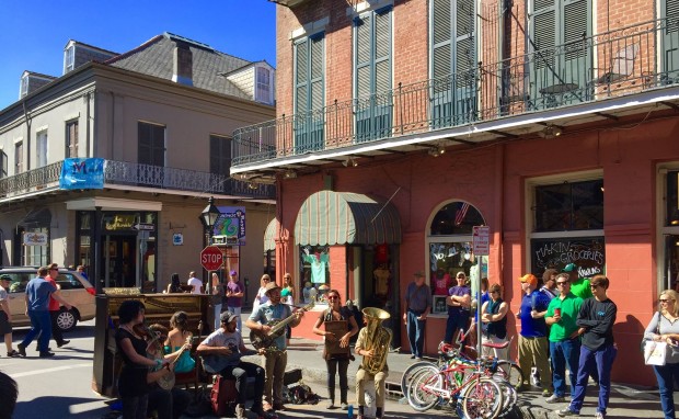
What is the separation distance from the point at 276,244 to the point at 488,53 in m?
7.44

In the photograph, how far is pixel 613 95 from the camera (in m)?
9.95

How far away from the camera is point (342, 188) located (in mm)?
14797

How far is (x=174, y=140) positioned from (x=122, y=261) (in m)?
5.23

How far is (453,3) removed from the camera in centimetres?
1259

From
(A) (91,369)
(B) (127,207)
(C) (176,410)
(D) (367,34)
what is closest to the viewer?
(C) (176,410)

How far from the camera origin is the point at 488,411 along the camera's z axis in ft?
26.3

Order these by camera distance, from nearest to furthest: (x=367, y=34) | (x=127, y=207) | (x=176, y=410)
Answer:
(x=176, y=410) → (x=367, y=34) → (x=127, y=207)

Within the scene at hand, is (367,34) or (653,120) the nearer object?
(653,120)

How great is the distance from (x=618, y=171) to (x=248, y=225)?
19380 millimetres

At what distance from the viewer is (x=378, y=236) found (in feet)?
41.9

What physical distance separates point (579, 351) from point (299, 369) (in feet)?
14.6

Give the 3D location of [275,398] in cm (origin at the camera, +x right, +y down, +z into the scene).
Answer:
(-90, 264, 890)

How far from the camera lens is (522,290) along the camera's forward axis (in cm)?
1067

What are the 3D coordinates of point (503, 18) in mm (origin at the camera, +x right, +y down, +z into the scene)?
(3000, -3502, 11648)

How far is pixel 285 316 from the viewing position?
895 centimetres

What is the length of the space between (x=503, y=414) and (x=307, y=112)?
929 cm

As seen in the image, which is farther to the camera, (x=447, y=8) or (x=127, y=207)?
(x=127, y=207)

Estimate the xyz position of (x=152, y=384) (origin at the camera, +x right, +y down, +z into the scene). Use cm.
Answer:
(-201, 188, 683)

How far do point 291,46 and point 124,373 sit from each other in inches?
449

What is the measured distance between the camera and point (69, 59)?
28.4 metres

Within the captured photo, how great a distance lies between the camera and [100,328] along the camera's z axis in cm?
868

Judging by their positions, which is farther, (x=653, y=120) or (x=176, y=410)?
(x=653, y=120)
